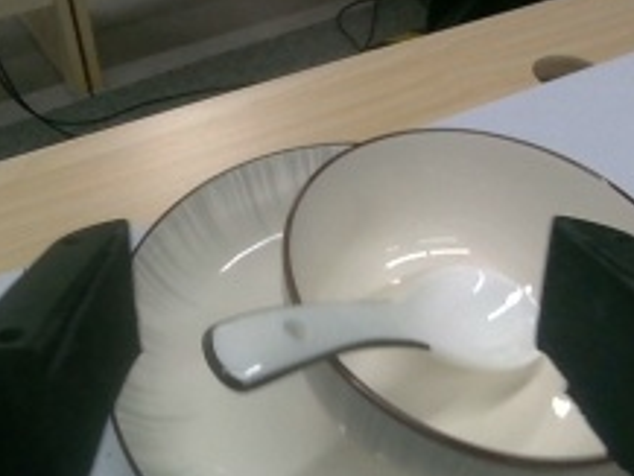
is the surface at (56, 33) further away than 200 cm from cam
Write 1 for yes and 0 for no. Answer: 0
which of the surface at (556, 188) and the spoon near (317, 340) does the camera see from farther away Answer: The surface at (556, 188)
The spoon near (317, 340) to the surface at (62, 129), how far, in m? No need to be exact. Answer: 1.38 m
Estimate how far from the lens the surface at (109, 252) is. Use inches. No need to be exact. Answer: 3 in
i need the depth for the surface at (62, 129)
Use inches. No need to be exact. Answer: 54 in
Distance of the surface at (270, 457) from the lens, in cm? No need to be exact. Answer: 21 cm
